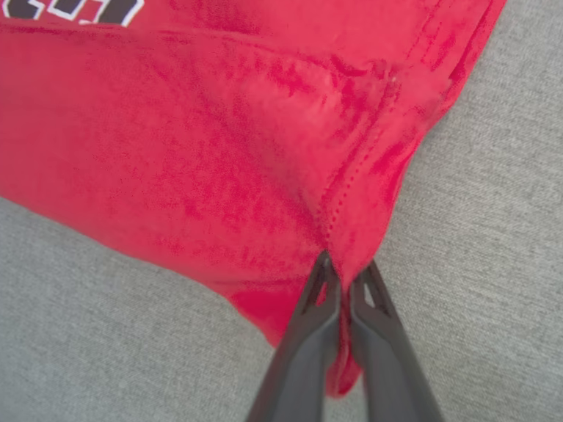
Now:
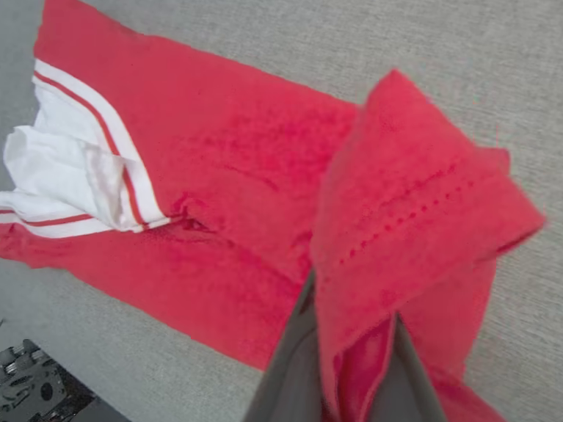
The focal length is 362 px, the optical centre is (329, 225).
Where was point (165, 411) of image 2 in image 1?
[44, 419]
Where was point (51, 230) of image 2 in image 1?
moved
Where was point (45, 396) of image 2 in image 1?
out of view
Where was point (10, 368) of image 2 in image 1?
out of view
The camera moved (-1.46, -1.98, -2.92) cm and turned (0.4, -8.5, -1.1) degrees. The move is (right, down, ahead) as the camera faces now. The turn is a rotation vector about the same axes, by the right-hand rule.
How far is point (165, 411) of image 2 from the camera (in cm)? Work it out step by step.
Match in image 1: (44, 419)
Lens distortion: too large to triangulate
Estimated depth ≈ 22.0 cm
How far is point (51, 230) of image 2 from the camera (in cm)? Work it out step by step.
Match in image 1: it moved, so can't triangulate
Estimated depth ≈ 23.1 cm
